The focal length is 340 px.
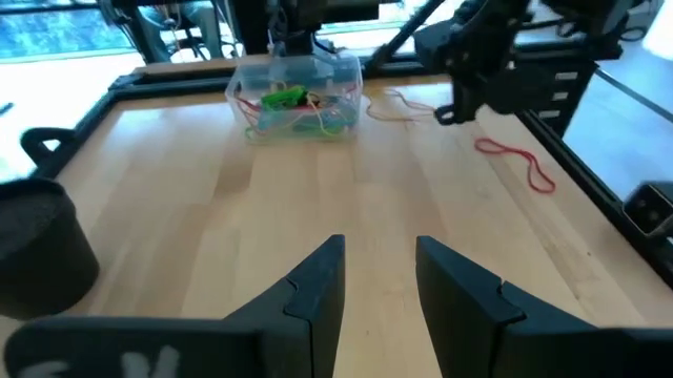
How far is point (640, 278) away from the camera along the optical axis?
329mm

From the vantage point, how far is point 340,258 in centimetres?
8.8

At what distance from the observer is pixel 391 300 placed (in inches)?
12.85

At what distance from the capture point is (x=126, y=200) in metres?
0.450

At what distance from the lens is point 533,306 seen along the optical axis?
0.063m

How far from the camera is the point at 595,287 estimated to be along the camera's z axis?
0.325 metres

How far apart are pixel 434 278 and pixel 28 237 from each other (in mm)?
337

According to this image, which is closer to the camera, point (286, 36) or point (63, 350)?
point (63, 350)

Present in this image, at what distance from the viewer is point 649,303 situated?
31.0 cm

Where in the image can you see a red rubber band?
(524, 154)

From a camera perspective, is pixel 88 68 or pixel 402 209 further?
pixel 88 68

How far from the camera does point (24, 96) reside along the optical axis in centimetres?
275.3

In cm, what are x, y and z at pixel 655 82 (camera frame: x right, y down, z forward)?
(226.4, -79.1, 241.8)

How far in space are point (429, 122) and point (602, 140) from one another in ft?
6.459

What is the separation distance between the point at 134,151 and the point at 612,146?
7.623 ft

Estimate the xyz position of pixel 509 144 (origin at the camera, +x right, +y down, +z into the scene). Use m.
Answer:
(0.250, -0.071, 0.498)

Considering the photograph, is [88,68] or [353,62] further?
[88,68]

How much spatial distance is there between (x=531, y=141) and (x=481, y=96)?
0.200 meters
